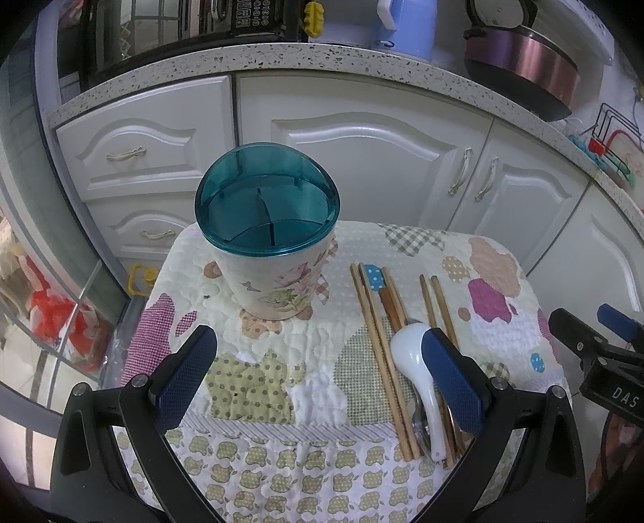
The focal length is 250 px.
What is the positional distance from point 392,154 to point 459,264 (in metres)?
0.212

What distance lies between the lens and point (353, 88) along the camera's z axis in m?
0.297

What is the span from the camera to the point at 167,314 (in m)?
0.241

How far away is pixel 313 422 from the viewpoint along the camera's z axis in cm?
18.7

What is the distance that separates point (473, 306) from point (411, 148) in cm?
27.3

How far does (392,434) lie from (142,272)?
0.589 metres

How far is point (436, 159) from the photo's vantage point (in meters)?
0.382

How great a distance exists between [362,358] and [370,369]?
0.014 m

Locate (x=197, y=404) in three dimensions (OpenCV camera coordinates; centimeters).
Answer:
(-11.2, 13.1, 18.3)

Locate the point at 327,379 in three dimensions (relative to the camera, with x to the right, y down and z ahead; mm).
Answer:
(8, 110, 216)

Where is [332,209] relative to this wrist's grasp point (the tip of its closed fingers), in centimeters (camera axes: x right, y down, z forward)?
(1.2, -7.8, 6.7)

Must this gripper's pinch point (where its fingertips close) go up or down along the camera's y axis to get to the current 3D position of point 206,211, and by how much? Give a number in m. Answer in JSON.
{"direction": "up", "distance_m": 0.077}

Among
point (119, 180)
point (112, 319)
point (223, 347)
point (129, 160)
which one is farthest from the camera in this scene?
point (112, 319)

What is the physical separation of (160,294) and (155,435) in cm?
25.9

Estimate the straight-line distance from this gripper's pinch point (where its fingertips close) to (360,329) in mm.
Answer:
138

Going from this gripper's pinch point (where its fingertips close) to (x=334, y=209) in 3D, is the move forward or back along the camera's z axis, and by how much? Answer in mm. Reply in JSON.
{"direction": "forward", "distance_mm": 67}

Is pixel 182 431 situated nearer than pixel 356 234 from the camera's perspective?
Yes

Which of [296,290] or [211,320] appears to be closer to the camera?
[296,290]

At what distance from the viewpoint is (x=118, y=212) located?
0.443 m

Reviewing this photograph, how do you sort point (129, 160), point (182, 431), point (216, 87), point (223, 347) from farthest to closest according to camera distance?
point (129, 160)
point (216, 87)
point (223, 347)
point (182, 431)

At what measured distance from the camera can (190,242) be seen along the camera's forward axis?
0.318m

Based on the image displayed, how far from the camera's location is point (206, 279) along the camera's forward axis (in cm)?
27.9

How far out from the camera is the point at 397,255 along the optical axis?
1.095 feet

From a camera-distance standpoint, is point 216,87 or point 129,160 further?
point 129,160

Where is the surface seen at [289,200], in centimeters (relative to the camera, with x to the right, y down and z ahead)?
(-2.9, -6.2, 24.1)

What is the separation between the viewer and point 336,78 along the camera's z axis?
28.4cm

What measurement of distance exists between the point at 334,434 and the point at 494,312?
26.5 cm
